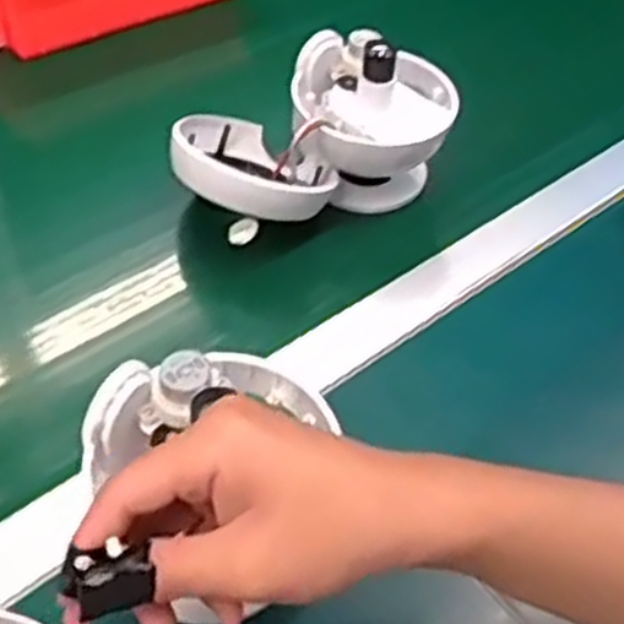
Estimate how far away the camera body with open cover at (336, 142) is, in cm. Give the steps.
Endpoints: (171, 128), (453, 126)
Actual span ≈ 20.5 cm
Span in pixels = √((453 − 171)² + (128 − 126)²) = 282 px
Focal length ≈ 960 px
Distance from the camera = focal length × actual span / span in pixels = 960 × 20.5 / 282 = 69.8 cm
